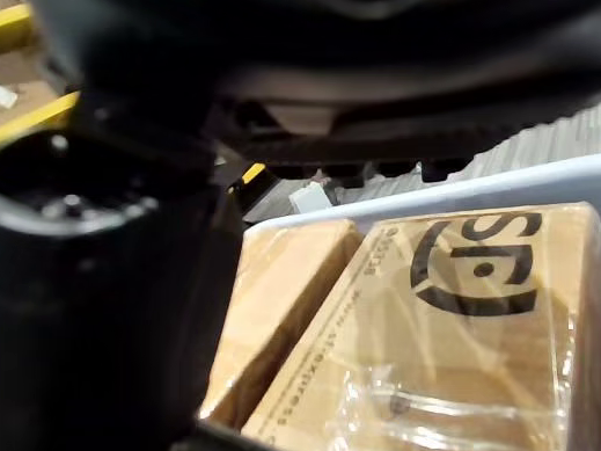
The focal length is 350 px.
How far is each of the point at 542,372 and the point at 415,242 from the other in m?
0.100

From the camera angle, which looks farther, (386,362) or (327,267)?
(327,267)

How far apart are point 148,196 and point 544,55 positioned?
0.191 feet

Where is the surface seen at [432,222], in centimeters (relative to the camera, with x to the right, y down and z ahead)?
(8.4, -0.2, 21.5)

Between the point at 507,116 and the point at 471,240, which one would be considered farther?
the point at 471,240

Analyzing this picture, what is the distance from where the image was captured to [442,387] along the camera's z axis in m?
0.136

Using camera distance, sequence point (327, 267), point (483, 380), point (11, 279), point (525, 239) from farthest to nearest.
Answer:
1. point (327, 267)
2. point (525, 239)
3. point (483, 380)
4. point (11, 279)

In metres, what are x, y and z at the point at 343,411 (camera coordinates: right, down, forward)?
(0.020, 0.085, 0.156)

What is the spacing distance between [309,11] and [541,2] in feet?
0.095

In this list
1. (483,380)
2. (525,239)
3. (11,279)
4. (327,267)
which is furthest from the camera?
(327,267)

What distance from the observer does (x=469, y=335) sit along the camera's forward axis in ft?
0.480

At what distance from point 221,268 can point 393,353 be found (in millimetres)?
127

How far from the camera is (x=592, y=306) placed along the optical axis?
141 millimetres

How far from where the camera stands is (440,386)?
0.137 meters

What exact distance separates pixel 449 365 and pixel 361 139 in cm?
11.9

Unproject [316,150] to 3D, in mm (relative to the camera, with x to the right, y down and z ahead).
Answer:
(3, -15, 70)

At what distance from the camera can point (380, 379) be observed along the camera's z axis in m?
0.155

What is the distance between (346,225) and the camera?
267 mm

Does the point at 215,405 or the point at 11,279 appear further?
the point at 215,405

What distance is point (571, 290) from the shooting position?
0.137 m

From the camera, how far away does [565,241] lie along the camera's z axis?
15.4 cm

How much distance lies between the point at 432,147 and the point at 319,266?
18.3 cm

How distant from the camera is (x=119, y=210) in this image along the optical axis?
47 mm
